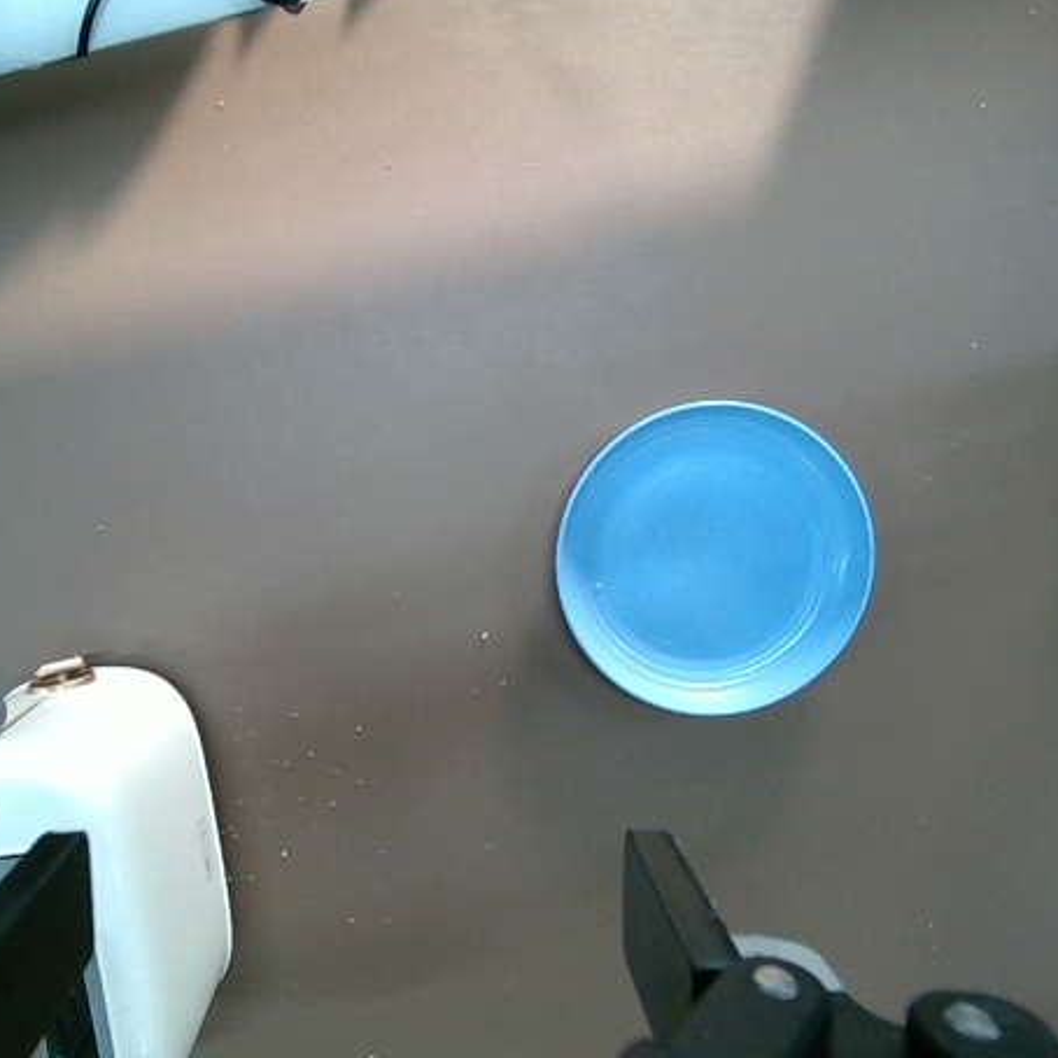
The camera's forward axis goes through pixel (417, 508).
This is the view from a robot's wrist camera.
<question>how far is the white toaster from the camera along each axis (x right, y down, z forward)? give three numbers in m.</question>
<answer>(-0.163, 0.123, 0.450)</answer>
